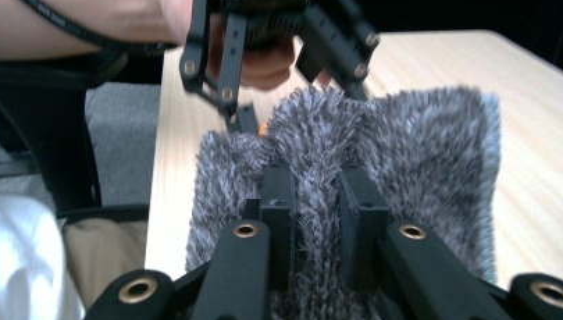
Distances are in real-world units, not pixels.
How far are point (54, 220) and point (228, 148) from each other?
1.004ft

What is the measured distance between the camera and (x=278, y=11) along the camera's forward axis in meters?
0.168

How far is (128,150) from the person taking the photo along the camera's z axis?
3.988 ft

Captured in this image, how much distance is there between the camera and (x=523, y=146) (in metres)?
0.336

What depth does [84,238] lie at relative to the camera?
0.302 metres

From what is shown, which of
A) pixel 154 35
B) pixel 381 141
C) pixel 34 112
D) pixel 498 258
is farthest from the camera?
pixel 34 112

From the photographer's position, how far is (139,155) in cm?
120.2

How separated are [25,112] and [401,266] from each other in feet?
1.447

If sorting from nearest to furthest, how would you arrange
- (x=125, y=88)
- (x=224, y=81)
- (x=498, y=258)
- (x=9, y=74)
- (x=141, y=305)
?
(x=141, y=305) < (x=224, y=81) < (x=498, y=258) < (x=9, y=74) < (x=125, y=88)

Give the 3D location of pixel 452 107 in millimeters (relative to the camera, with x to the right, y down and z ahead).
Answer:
(51, -16, 91)

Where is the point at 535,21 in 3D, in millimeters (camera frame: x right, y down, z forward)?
(1008, -549, 1193)

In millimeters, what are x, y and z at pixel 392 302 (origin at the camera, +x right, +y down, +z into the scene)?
(24, 31, 65)

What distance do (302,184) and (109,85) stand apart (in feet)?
5.694

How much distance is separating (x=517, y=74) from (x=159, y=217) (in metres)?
0.541

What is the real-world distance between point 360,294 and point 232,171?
5.2 centimetres

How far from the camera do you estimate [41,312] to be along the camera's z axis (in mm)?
230

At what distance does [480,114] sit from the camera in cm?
9.0

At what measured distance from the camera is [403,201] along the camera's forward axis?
0.095 m

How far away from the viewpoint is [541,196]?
28.3cm

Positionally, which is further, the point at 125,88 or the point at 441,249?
the point at 125,88

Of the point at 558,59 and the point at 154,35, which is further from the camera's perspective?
the point at 558,59

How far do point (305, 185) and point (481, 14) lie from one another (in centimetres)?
134.6

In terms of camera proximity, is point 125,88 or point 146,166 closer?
point 146,166
